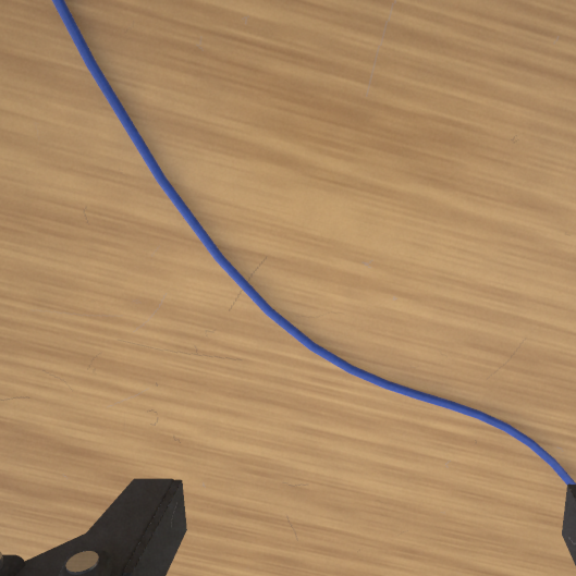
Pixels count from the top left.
Tell me the distance from the camera to the point at (11, 28). (in m) Just the number.
0.203
Looking at the image, how far left or right of the fingertips is the point at (400, 497) (m)? Just the number. Positive means right.
0.011
Looking at the image, is the point at (11, 28) situated on the gripper's left or right?
left
